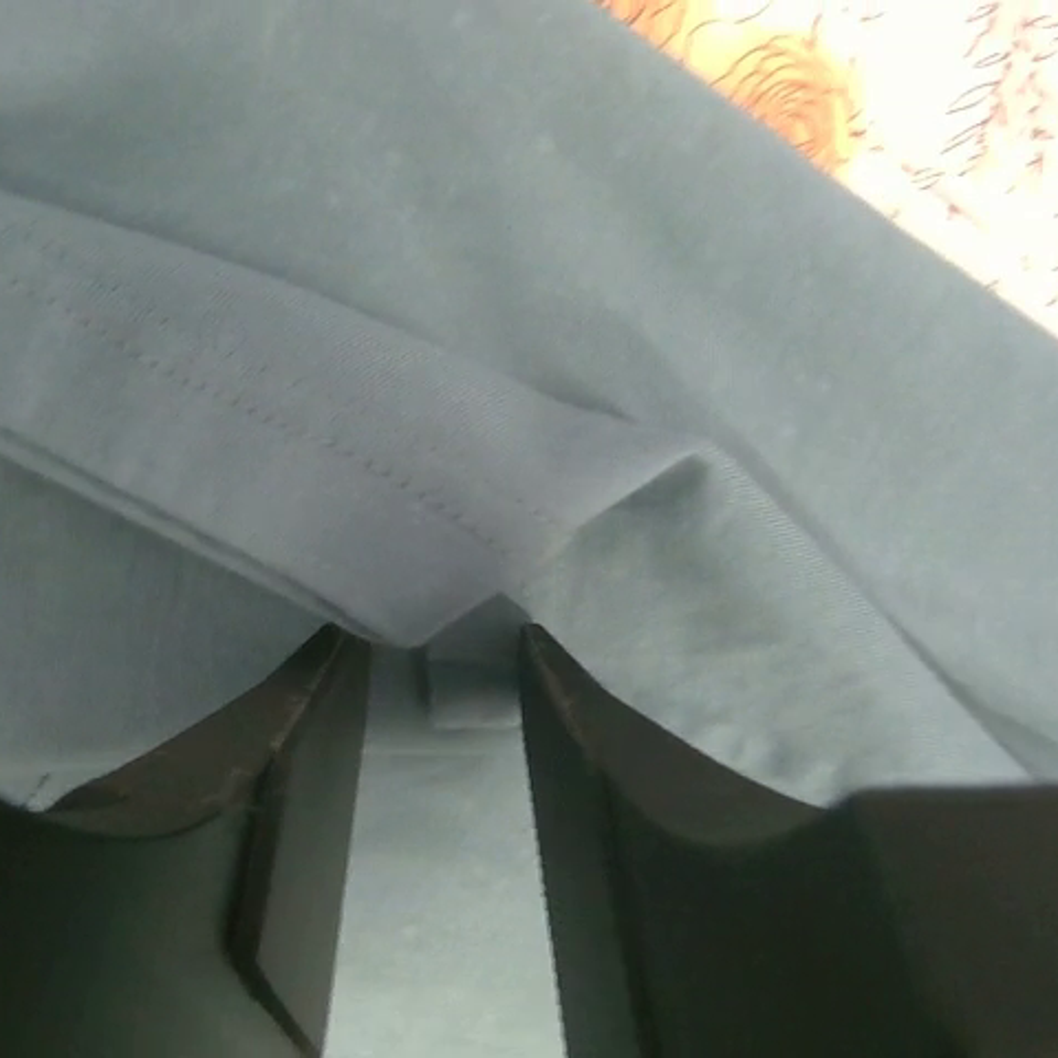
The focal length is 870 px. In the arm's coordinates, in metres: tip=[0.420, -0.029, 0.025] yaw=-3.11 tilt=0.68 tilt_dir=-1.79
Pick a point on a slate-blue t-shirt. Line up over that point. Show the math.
Slate-blue t-shirt: pixel (307, 419)
Going straight down, the gripper lands at: (434, 639)
Offset right in the image ≈ -0.021 m
Offset up in the image ≈ 0.039 m
Image right, in the arm's axes = (cos(yaw), sin(yaw)) = (cos(-3.11), sin(-3.11)) = (-1.000, -0.032)
Image up, in the arm's axes = (-sin(yaw), cos(yaw)) = (0.032, -1.000)
Move = offset right * image right + offset up * image up = -0.021 * (-1.000, -0.032) + 0.039 * (0.032, -1.000) = (0.022, -0.038) m
Goal = tip + move = (0.420, -0.029) + (0.022, -0.038) = (0.442, -0.067) m
Distance to move = sqrt(0.022^2 + (-0.038)^2) = 0.044 m
Already lined up (within 0.02 m)? 0.044 >= 0.02, so no
